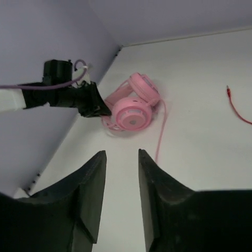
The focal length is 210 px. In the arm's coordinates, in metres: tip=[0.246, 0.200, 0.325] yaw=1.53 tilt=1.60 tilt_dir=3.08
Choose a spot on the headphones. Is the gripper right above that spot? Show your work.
Headphones: pixel (133, 108)
Where the gripper would land: (224, 242)
Error right in the image ≈ -0.108 m
Error up in the image ≈ 0.299 m
Image right, in the arm's axes = (cos(yaw), sin(yaw)) = (cos(1.53), sin(1.53)) = (0.041, 0.999)
Image up, in the arm's axes = (-sin(yaw), cos(yaw)) = (-0.999, 0.041)
Move = error right × image right + error up × image up = -0.108 × (0.041, 0.999) + 0.299 × (-0.999, 0.041) = (-0.303, -0.096) m
Goal = tip + move = (0.246, 0.200) + (-0.303, -0.096) = (-0.057, 0.104) m
Distance to move = √((-0.303)² + (-0.096)²) = 0.318 m
Lined up (within 0.02 m)? 0.318 ≥ 0.02, so no
